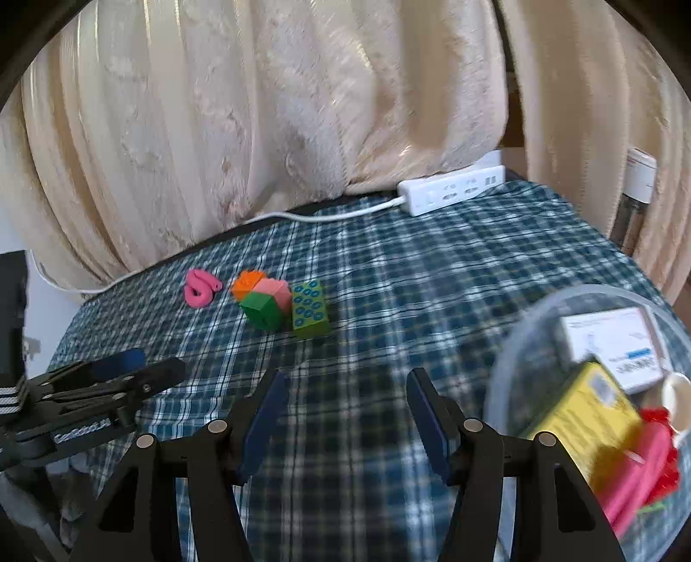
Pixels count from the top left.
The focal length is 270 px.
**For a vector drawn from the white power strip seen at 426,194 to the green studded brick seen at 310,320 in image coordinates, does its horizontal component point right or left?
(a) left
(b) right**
a

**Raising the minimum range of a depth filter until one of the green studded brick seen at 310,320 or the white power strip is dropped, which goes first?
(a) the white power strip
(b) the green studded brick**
b

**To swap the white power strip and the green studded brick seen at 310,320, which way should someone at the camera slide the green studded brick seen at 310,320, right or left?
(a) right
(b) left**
a

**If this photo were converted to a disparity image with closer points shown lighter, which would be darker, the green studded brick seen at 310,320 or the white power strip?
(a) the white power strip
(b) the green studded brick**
a

